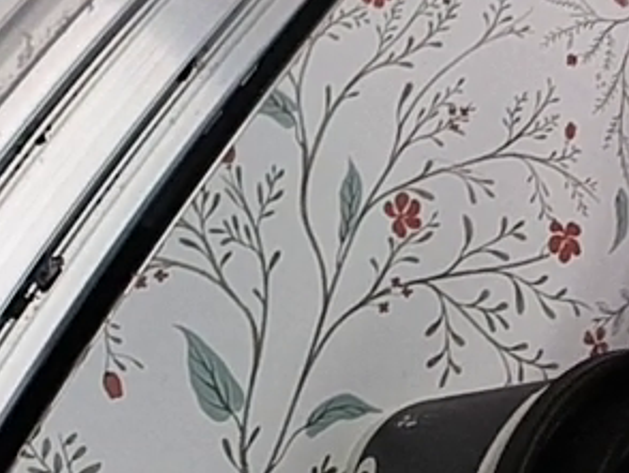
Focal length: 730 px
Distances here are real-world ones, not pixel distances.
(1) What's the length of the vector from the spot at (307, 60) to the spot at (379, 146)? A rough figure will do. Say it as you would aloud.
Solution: four centimetres
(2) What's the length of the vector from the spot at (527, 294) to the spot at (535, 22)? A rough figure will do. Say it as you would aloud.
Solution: thirteen centimetres
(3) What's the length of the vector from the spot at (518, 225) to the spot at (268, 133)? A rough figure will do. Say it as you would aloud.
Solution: eleven centimetres
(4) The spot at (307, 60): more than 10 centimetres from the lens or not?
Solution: yep
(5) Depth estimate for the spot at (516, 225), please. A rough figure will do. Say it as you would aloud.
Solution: twenty-nine centimetres
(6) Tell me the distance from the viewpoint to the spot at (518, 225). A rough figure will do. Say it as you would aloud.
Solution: twenty-nine centimetres
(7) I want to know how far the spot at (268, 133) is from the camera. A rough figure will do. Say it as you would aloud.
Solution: twenty-six centimetres
